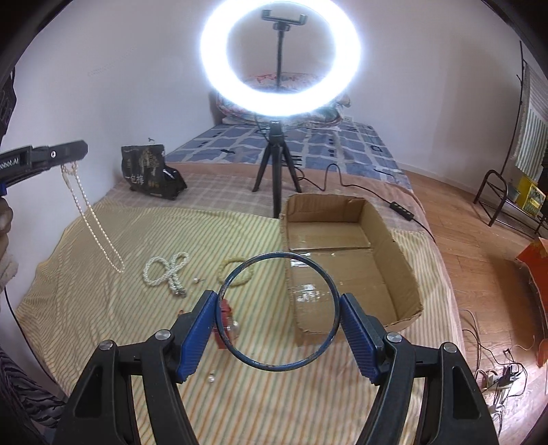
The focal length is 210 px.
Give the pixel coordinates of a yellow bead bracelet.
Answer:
(228,264)

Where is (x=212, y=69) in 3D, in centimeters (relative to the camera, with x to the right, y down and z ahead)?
(-11.0, -29.3, 26.4)

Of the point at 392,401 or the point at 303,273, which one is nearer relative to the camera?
the point at 392,401

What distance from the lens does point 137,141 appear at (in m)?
0.625

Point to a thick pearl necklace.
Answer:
(166, 269)

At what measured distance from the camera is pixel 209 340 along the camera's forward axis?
0.833 ft

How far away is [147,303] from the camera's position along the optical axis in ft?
0.934

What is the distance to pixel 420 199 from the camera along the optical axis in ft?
3.804

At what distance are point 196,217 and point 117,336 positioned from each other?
0.972 ft

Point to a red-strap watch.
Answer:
(224, 313)

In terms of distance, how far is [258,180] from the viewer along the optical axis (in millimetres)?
504

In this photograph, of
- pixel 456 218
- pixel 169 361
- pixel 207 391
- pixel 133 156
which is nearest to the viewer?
pixel 169 361

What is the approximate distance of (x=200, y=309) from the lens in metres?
0.091

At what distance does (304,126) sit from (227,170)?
707 mm

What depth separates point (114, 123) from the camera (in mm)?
479

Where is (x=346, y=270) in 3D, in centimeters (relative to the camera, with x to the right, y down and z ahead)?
(11.7, 5.3, 33.5)

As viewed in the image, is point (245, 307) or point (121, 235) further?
point (121, 235)

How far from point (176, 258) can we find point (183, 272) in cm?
4.0

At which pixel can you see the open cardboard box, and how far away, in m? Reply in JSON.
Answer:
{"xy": [390, 239], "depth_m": 0.309}

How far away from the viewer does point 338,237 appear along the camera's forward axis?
15.32 inches

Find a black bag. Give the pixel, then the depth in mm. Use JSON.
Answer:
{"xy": [147, 173], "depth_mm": 474}

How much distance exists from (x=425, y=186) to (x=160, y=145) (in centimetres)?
172.5

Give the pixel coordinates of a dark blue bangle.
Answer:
(239, 356)
